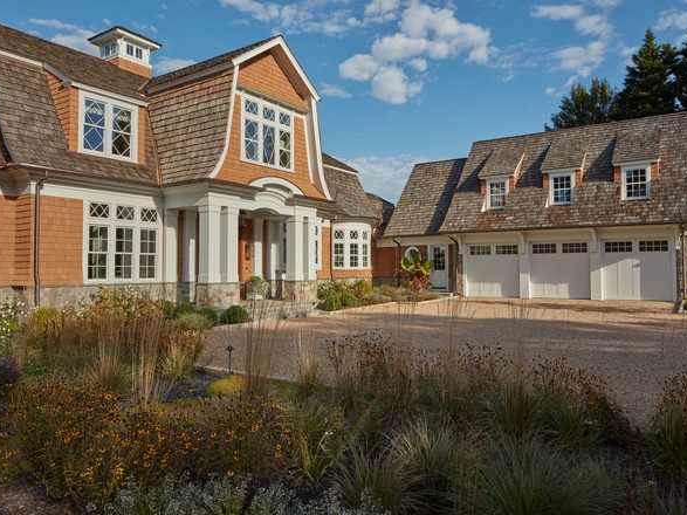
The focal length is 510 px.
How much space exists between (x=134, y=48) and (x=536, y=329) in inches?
609

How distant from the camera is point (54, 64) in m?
12.2

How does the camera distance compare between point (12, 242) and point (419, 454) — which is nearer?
point (419, 454)

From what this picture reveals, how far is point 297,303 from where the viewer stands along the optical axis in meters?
15.4

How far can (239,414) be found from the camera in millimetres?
3632

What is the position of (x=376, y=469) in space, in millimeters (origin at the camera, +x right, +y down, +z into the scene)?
(204, 1311, 3158)

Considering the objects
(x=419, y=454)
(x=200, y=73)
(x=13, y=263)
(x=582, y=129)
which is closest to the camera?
(x=419, y=454)

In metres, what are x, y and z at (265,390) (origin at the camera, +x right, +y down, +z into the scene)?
(-0.64, 1.08, 4.19)

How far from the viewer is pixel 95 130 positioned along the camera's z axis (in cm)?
1261

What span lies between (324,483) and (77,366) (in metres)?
3.67

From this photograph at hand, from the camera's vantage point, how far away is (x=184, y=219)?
564 inches

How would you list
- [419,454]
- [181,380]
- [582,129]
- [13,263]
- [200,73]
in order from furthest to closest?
[582,129]
[200,73]
[13,263]
[181,380]
[419,454]

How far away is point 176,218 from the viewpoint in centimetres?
1404

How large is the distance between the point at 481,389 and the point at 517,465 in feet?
5.37

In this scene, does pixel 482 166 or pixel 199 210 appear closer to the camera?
pixel 199 210

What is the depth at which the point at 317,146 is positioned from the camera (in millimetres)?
16387

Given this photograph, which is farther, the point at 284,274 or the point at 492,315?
the point at 284,274

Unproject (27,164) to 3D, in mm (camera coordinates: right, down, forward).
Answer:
(-6466, -1906, 10669)

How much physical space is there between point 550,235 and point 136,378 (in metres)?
17.8

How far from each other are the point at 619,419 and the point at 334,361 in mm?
2556

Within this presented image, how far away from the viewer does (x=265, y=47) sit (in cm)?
1427

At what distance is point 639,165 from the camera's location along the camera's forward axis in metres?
18.0

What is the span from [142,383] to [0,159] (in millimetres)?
8837
